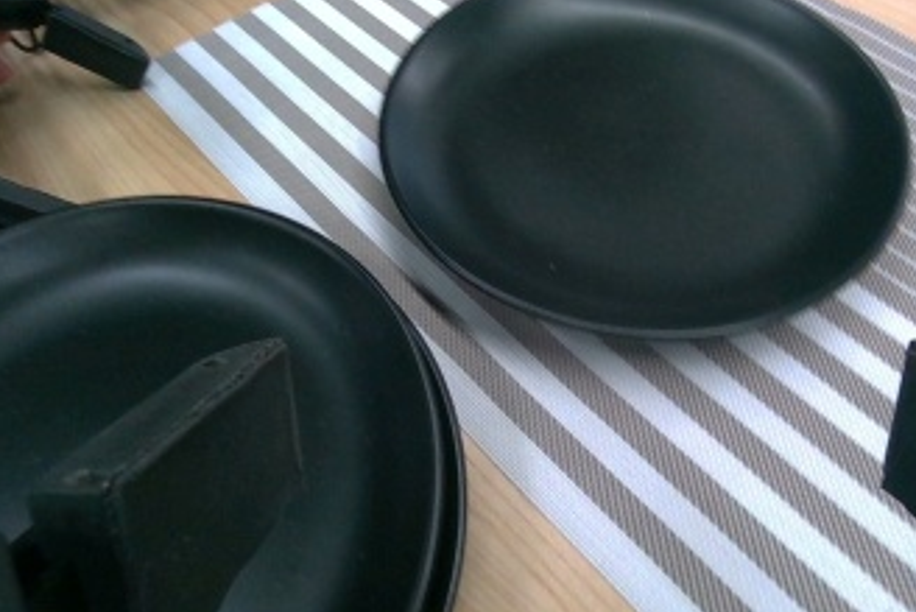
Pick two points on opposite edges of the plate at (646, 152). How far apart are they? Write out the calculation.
True size: about 20.3 cm
Opposite edges: (383, 162), (906, 162)
Size in the image = 906 - 383 = 523 px
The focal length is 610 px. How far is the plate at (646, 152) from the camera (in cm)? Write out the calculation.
Depth = focal length * true size / size in the image = 610 * 20.3 / 523 = 23.7 cm
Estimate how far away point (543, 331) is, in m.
0.229
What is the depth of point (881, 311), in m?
0.231
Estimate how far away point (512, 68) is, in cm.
28.8
